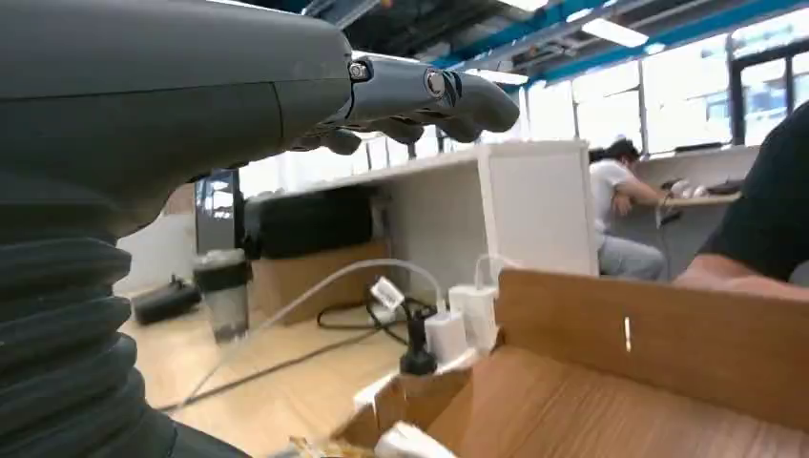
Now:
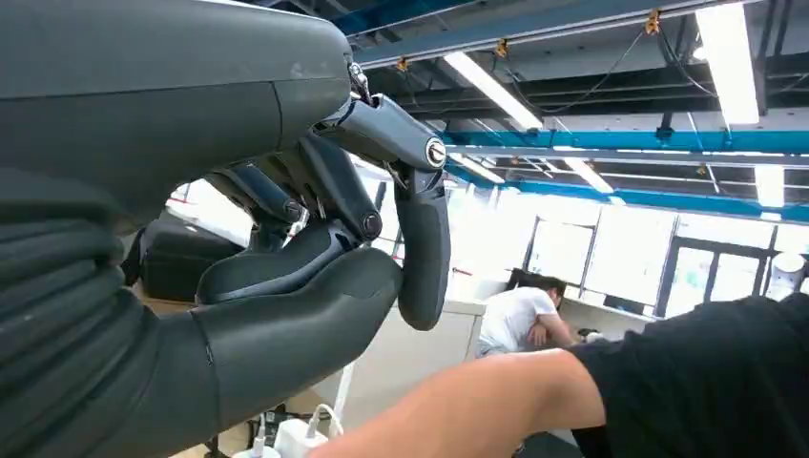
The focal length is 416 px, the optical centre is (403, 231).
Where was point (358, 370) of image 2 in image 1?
[498, 230]
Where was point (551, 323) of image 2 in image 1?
[631, 189]
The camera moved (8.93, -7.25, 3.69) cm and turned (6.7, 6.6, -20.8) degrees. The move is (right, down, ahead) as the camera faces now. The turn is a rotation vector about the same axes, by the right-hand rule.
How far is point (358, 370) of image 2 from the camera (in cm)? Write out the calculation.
Match in image 1: (498, 230)
Lens distortion: small
Without the rotation = (498, 230) rotated by (-6.7, -6.6, 20.8) degrees = (436, 303)
Parallax in x = 436 - 358 = 78 px
Pixels from centre = 436 - 403 = 33 px
Depth = (focal length × move right - pixels from centre × move ahead) / parallax = (416 × 8.93 - 33 × 3.69) / 78 = (3714.88 - 121.77) / 78 = 3593.11 / 78 = 46.1 cm
